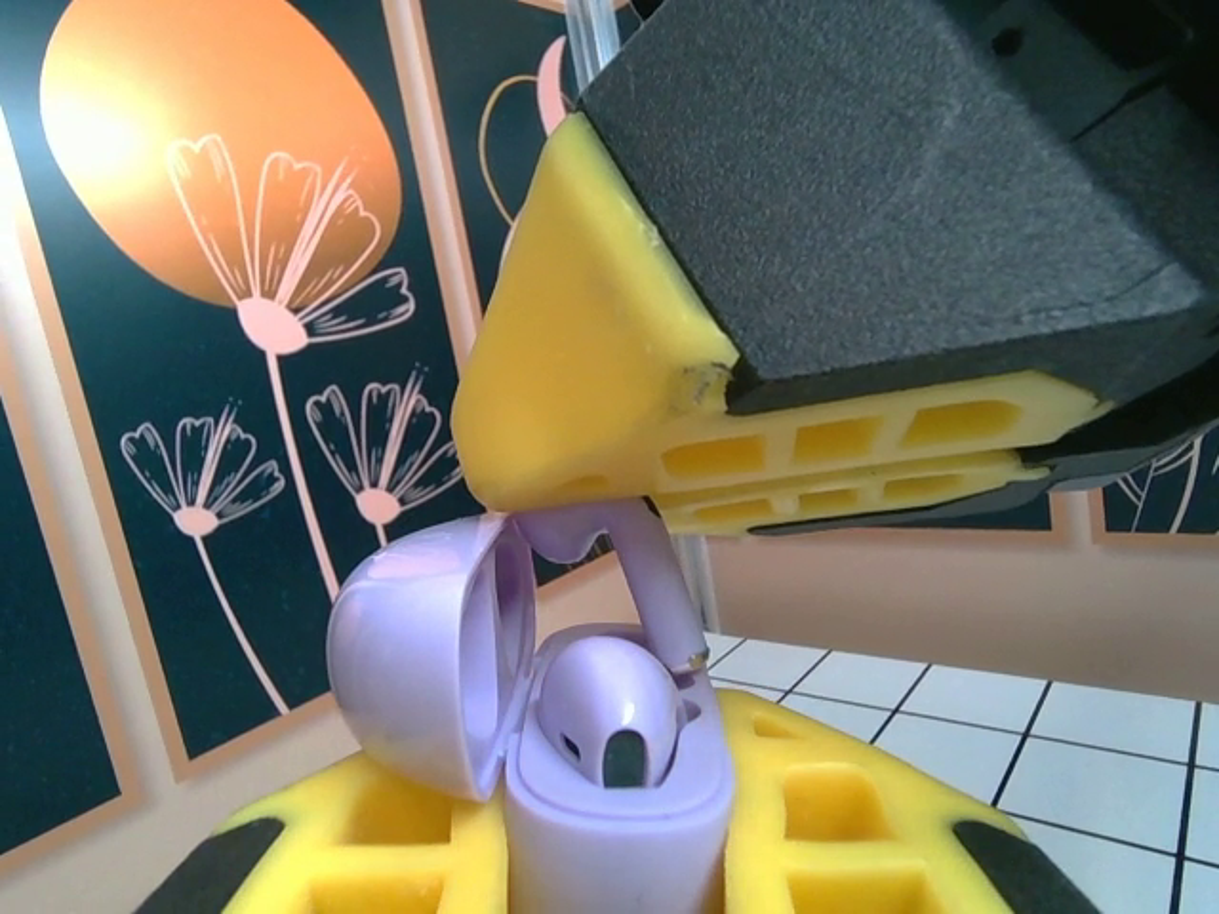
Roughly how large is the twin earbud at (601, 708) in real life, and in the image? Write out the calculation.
Actual size: about 1.3 cm
Edges: (541, 688), (677, 734)
Apparent size = sqrt((677 - 541)^2 + (734 - 688)^2) = 144 px
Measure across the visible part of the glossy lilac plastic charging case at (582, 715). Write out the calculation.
Actual size: about 3.4 cm
Edges: (380, 761), (711, 686)
Apparent size = sqrt((711 - 380)^2 + (761 - 686)^2) = 339 px
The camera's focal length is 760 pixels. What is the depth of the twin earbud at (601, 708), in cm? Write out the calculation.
Distance from the camera = focal length * actual size / apparent size = 760 * 1.3 / 144 = 6.9 cm
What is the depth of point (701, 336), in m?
0.061
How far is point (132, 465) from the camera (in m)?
0.513
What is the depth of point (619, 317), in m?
0.066
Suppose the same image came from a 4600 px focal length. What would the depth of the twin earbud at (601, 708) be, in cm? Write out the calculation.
Distance from the camera = focal length * actual size / apparent size = 4600 * 1.3 / 144 = 41.5 cm
